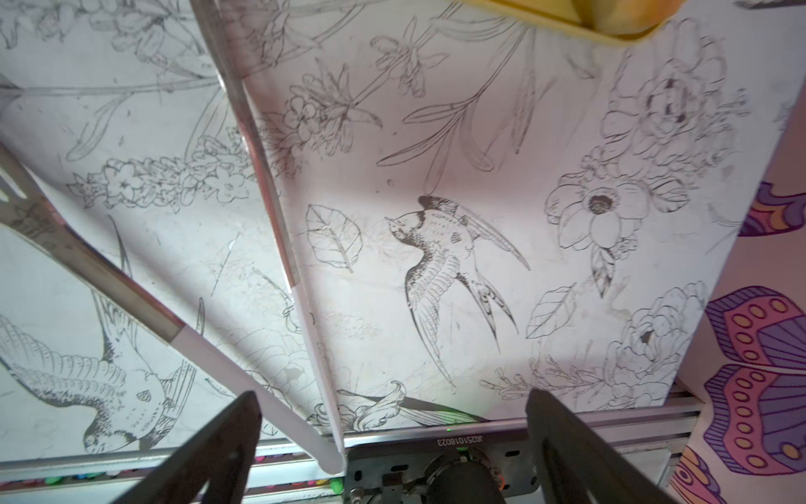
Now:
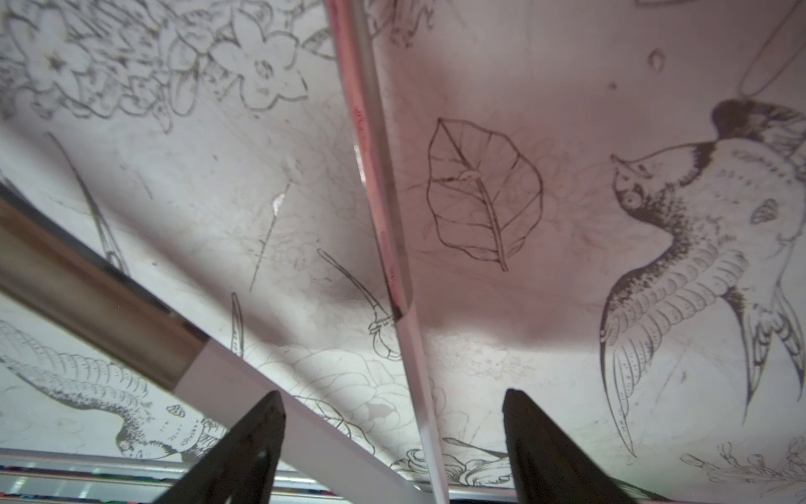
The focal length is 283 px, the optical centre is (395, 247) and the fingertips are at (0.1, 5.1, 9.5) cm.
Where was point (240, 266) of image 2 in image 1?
[207, 281]
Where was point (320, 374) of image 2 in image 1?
[253, 349]
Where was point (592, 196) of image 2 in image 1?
[382, 234]
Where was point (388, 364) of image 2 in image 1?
[296, 337]
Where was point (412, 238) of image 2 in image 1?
[302, 259]
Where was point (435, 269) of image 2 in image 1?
[316, 274]
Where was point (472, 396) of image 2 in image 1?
[349, 354]
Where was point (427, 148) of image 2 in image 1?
[305, 216]
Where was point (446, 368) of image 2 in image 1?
[331, 335]
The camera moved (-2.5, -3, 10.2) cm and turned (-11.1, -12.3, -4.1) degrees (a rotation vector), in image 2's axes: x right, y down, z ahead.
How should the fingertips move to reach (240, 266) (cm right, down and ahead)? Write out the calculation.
In image 1: (207, 281)
Lens distortion: small
Without the rotation = (207, 281) rotated by (11.1, 12.3, 4.1) degrees = (285, 215)
Parallax in y = 215 - 266 = -51 px
Pixels from centre = 215 - 247 = -32 px
Depth = (focal length * move down - pixels from centre * move ahead) / parallax = (283 * (-3) - (-32) * 10.2) / (-51) = (-849 - (-326.4)) / (-51) = -522.6 / (-51) = 10.2 cm
Right of the camera = (x - centre x) * depth / focal length = (240 - 395) * 10.2 / 283 = -5.6 cm
Down from the camera = (y - centre y) * depth / focal length = (266 - 247) * 10.2 / 283 = 0.7 cm
Offset = (right, down, depth) - fingertips = (-5.6, 0.7, 10.2) - (0.1, 5.1, 9.5) = (-5.7, -4.4, 0.7) cm
Would the fingertips close on that exact spot? no
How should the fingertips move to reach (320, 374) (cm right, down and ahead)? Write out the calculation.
In image 1: (253, 349)
Lens distortion: small
Without the rotation = (253, 349) rotated by (11.1, 12.3, 4.1) degrees = (323, 278)
Parallax in y = 278 - 374 = -96 px
Pixels from centre = 278 - 247 = 31 px
Depth = (focal length * move down - pixels from centre * move ahead) / parallax = (283 * (-3) - 31 * 10.2) / (-96) = (-849 - 316.2) / (-96) = -1165.2 / (-96) = 12.1 cm
Right of the camera: about -3.2 cm
Down from the camera: about 5.0 cm
Offset = (right, down, depth) - fingertips = (-3.2, 5.0, 12.1) - (0.1, 5.1, 9.5) = (-3.3, -0.1, 2.6) cm
Would the fingertips close on that exact spot? no
